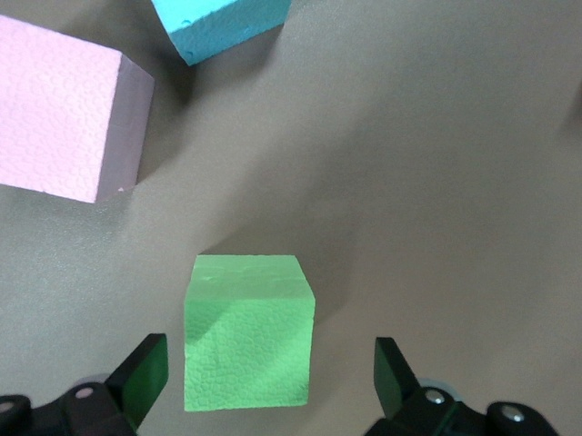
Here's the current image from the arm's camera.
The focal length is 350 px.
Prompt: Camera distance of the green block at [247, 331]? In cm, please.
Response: It's 15.7 cm away.

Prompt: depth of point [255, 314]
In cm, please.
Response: Estimated at 15.5 cm.

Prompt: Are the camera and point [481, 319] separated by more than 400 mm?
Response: no

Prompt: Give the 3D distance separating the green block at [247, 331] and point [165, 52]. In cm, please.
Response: That's roughly 15.1 cm.

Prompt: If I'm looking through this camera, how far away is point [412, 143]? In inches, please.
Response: I'd say 8.6 in.

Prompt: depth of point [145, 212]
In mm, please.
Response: Looks like 203 mm.

